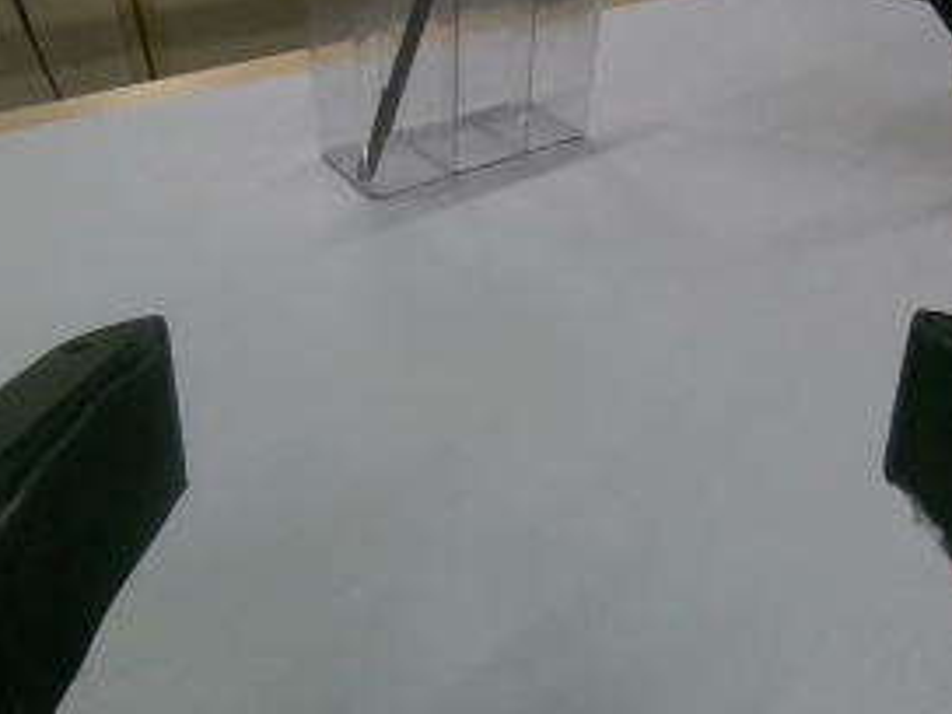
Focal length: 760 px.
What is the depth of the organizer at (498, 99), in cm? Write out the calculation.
Physical size: about 13.1 cm
Edge pixels: (314, 66), (596, 37)
Size in the image = sqrt((596 - 314)^2 + (66 - 37)^2) = 283 px
Depth = focal length * physical size / size in the image = 760 * 13.1 / 283 = 35.2 cm
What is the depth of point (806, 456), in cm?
21.9
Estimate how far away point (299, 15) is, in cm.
159.0
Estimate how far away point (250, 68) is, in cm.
53.2
